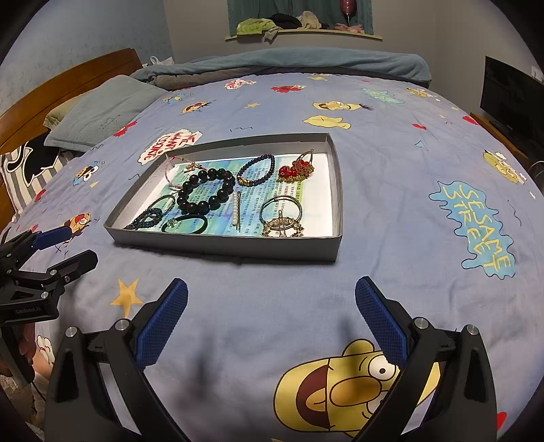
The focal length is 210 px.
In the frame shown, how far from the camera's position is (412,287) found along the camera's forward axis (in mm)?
141

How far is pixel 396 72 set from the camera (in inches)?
28.58

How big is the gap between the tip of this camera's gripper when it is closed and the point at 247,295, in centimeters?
4.8

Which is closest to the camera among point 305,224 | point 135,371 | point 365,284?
point 135,371

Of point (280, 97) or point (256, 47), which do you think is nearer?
point (280, 97)

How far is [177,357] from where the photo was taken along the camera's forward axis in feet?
0.463

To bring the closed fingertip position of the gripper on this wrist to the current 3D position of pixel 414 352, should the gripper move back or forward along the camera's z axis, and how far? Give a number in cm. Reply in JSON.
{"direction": "back", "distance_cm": 8.4}

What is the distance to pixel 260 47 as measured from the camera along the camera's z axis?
1.612m

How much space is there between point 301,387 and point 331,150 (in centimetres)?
26.5

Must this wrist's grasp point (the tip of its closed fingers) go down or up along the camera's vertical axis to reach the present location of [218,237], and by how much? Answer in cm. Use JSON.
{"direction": "up", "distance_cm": 2.4}

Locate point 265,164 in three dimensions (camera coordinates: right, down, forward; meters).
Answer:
(-0.006, -0.087, 0.302)

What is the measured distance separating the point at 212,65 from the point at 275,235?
120.2 centimetres

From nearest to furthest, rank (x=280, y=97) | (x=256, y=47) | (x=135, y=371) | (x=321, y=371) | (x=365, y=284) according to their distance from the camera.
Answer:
1. (x=135, y=371)
2. (x=365, y=284)
3. (x=321, y=371)
4. (x=280, y=97)
5. (x=256, y=47)

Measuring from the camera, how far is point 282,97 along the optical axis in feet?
1.879

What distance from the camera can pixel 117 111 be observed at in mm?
692

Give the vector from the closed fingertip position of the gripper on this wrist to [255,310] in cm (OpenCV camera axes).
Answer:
(-1.2, 3.4, 2.7)

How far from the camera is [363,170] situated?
0.259m

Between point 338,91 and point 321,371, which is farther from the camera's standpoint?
point 338,91

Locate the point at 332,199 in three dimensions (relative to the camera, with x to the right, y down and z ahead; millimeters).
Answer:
(70, -25, 222)

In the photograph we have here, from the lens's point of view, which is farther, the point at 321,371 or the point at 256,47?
the point at 256,47

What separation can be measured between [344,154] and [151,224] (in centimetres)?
29.4

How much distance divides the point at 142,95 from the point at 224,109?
0.756 meters

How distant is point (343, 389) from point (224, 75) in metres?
1.277

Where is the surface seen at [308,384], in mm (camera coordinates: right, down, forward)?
(29, 117, 117)

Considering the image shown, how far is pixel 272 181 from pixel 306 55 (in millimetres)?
1034

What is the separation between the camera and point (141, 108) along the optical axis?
0.792m

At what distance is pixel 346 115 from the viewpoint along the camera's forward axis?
41.0 cm
